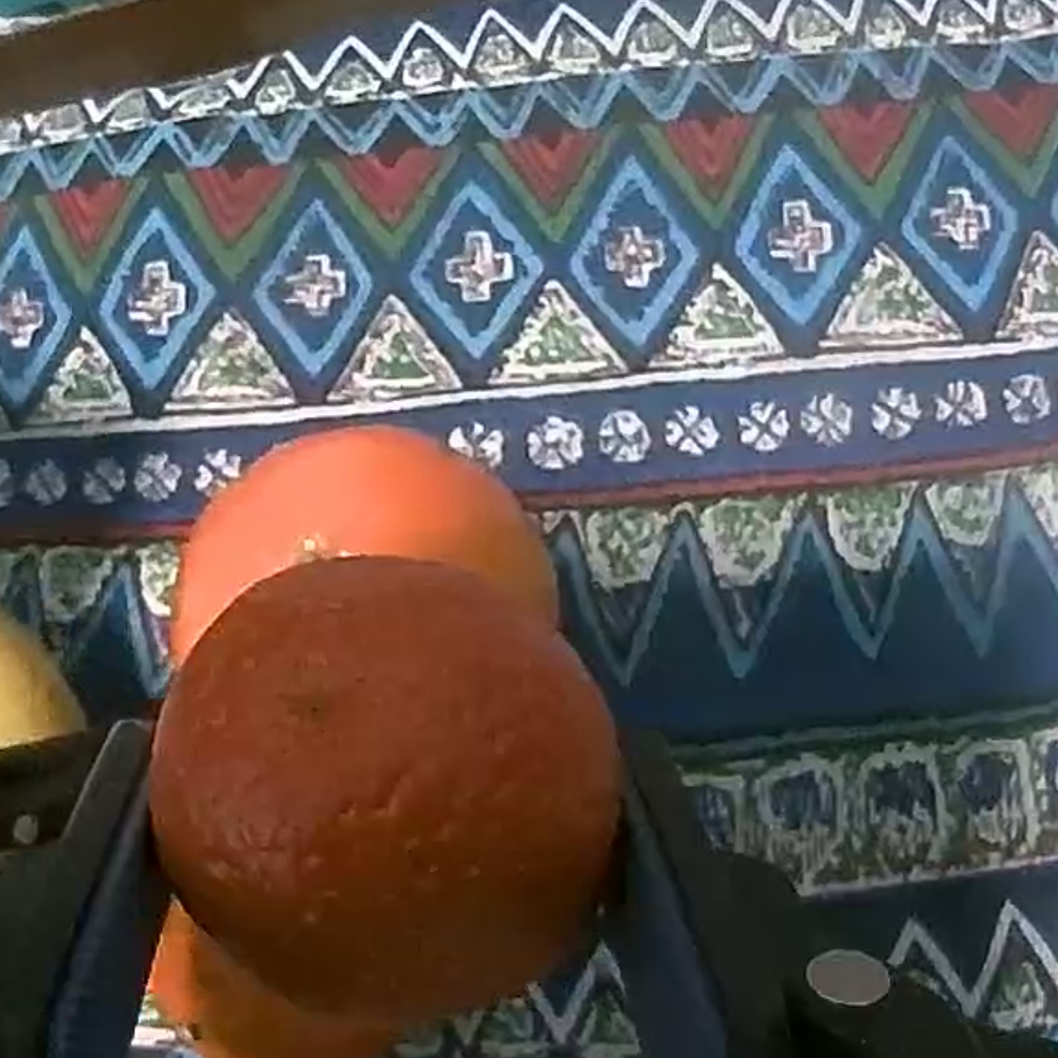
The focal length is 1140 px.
### How wide should I open the fingers to get around the orange near (x=384, y=759)?
1.6 in

